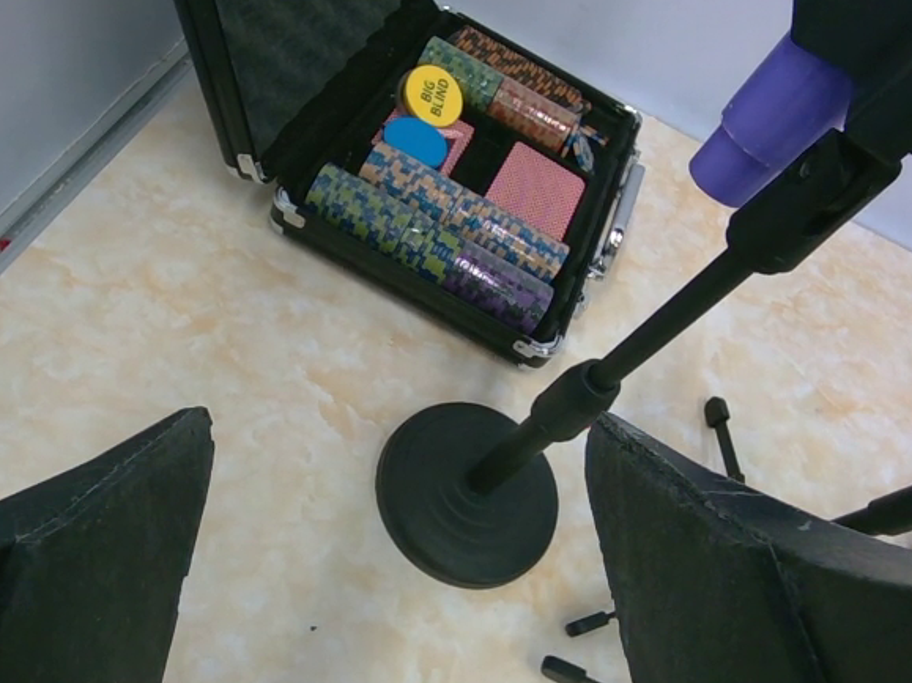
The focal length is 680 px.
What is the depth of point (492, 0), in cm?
67.7
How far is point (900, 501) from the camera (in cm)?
31.7
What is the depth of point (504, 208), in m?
0.51
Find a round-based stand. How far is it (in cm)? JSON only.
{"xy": [471, 537], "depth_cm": 37.5}
